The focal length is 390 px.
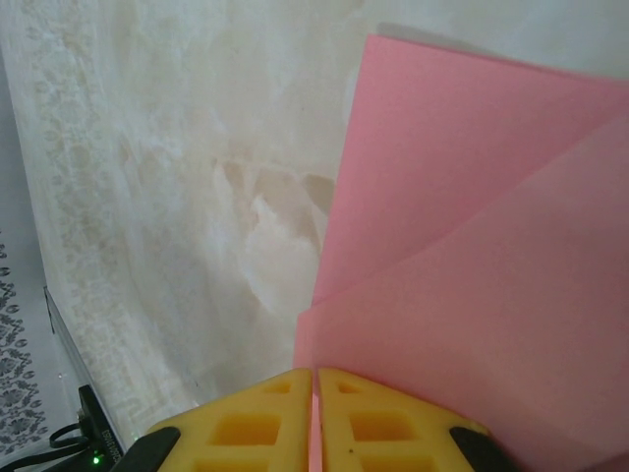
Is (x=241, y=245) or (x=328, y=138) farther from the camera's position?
(x=241, y=245)

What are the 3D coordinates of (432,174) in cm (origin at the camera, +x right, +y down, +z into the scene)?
(1.9, -1.0, 6.1)

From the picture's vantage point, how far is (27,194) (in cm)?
47.6

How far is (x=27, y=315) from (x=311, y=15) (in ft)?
2.074

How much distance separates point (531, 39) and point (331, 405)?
0.065 meters

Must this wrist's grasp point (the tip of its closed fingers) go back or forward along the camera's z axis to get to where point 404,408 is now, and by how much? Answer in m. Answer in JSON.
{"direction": "back", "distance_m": 0.024}

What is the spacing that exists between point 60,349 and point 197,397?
484mm

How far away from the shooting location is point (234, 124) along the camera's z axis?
0.104 meters

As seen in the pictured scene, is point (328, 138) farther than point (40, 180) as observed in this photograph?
No

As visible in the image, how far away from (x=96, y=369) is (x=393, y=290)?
1.192 ft

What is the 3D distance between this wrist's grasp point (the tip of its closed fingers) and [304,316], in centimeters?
1.7

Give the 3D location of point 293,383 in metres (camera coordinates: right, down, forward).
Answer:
(-0.004, 0.030, 0.081)

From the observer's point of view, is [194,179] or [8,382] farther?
[8,382]

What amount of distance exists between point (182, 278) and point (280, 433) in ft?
0.333

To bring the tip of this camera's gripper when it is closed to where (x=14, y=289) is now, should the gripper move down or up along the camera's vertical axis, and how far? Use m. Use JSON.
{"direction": "down", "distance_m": 0.031}

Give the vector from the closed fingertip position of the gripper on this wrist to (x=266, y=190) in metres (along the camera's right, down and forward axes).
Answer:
(-0.013, -0.048, 0.005)

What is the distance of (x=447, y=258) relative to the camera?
0.203ft

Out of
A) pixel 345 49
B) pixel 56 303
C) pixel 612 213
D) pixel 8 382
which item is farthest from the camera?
pixel 8 382

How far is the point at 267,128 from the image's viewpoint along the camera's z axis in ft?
0.305

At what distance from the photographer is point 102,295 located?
0.876ft

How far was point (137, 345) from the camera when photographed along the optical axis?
0.734 ft

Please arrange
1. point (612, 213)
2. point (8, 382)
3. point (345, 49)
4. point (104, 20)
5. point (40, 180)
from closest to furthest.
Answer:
point (612, 213) < point (345, 49) < point (104, 20) < point (40, 180) < point (8, 382)

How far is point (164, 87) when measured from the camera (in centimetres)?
13.0

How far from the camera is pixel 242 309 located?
120 mm

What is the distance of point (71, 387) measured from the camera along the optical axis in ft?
1.730

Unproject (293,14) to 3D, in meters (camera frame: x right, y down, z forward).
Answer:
(-0.004, -0.047, 0.080)

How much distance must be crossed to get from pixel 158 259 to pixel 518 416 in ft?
0.485
